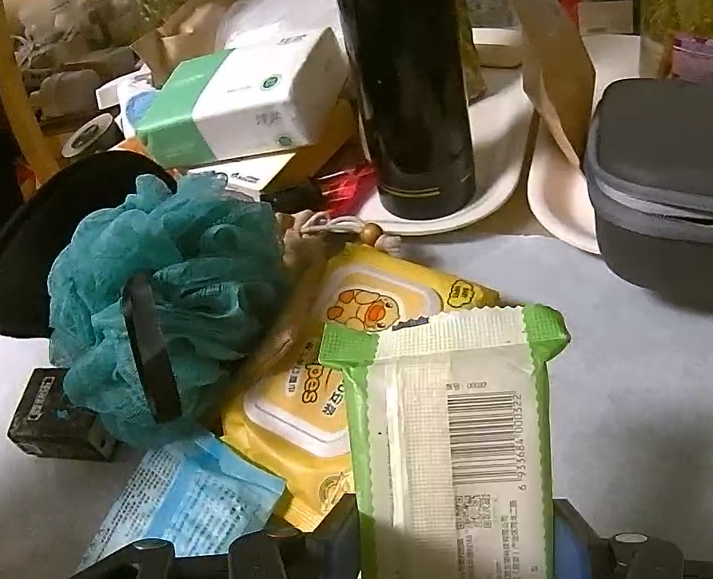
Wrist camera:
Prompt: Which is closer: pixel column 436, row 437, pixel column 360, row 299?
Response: pixel column 436, row 437

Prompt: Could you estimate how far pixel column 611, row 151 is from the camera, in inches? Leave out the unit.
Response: 10.4

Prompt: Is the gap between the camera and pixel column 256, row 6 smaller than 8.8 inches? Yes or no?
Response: No

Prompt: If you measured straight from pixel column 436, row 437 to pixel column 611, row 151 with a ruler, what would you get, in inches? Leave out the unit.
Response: 7.8

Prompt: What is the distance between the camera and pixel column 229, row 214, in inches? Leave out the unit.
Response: 10.3

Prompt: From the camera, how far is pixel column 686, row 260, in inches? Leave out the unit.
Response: 9.5

